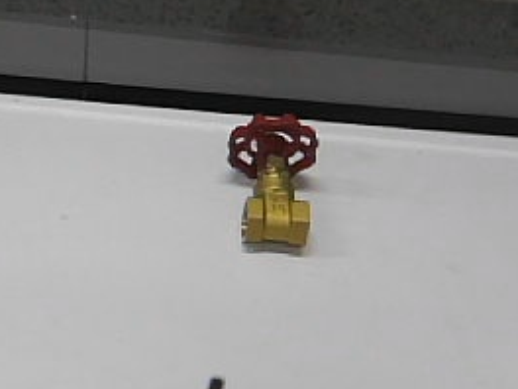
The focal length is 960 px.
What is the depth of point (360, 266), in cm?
52.0
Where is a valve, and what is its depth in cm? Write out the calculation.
Location: (275, 146)
Endpoints: (265, 240), (275, 116)
Size in pixels = sqrt((275 - 265)**2 + (240 - 116)**2) = 124 px
Actual size ~ 7.2 cm
Depth = focal length * actual size / size in pixels = 960 * 7.2 / 124 = 55.7 cm
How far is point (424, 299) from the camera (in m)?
0.51
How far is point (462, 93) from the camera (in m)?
0.61
